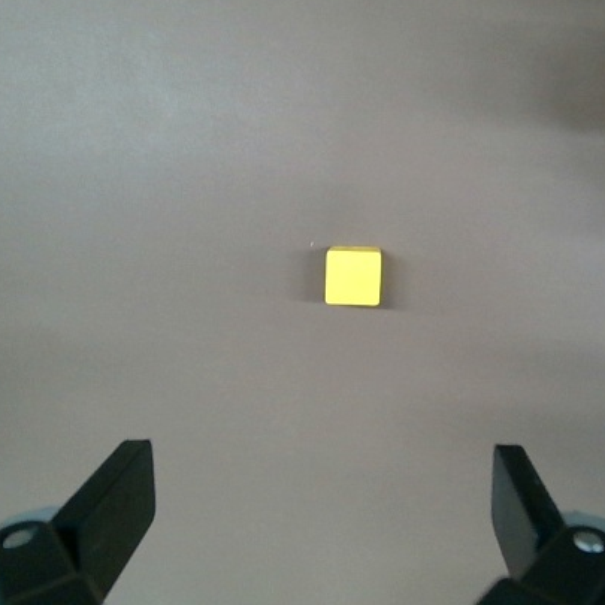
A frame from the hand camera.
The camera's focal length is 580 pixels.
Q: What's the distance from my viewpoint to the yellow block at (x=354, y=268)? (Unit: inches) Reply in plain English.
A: The camera sees the yellow block at (x=354, y=268) at a depth of 20.8 inches.
